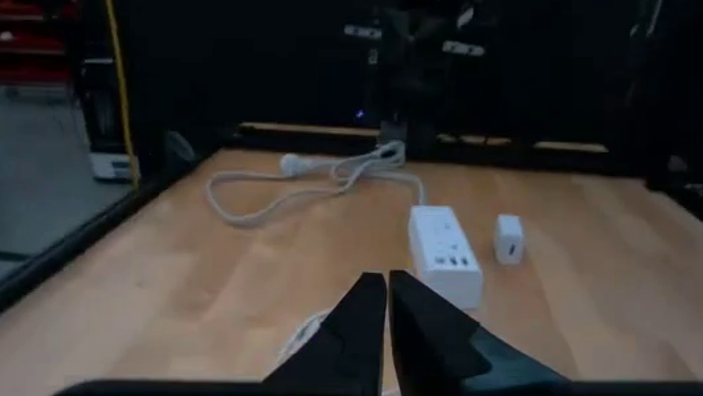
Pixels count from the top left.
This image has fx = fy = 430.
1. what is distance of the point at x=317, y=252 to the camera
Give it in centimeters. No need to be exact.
48 cm.
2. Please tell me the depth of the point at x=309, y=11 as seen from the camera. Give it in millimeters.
1196 mm.
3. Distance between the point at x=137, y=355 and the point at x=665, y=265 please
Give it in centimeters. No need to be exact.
55 cm.
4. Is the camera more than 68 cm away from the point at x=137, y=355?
Nope.
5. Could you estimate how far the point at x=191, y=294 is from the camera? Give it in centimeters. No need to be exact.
40 cm.
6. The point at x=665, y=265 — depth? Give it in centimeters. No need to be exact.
48 cm.
